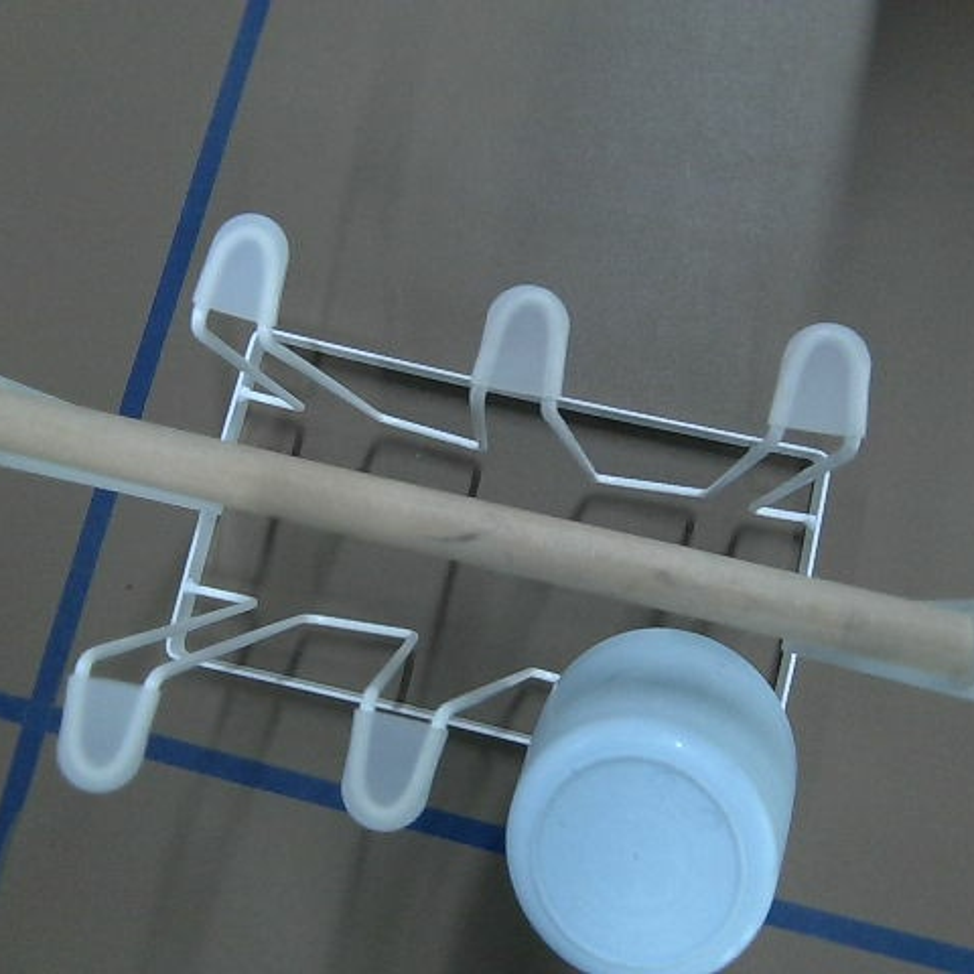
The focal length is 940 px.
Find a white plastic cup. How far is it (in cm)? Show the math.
Position in the image: (650, 812)
Endpoints: (521, 779), (785, 832)
Size in pixels = √((785 − 521)² + (832 − 779)²) = 269 px
Actual size ≈ 5.7 cm
Depth = focal length × actual size / size in pixels = 940 × 5.7 / 269 = 19.9 cm
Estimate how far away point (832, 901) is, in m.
0.341
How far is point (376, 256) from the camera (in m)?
0.382
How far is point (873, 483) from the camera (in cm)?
36.0
